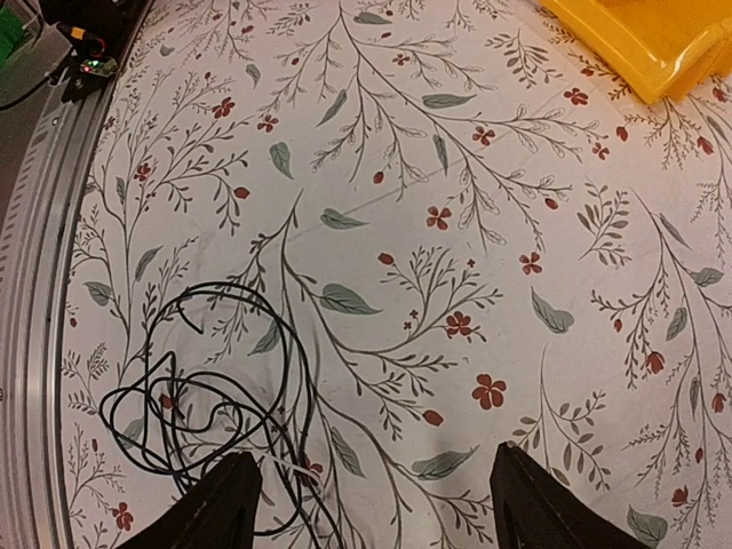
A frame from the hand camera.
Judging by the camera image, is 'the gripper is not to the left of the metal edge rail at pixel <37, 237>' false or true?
true
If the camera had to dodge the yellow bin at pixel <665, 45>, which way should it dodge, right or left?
left
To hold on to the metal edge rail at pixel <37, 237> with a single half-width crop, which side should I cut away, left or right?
right
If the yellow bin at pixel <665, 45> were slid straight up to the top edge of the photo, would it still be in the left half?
no
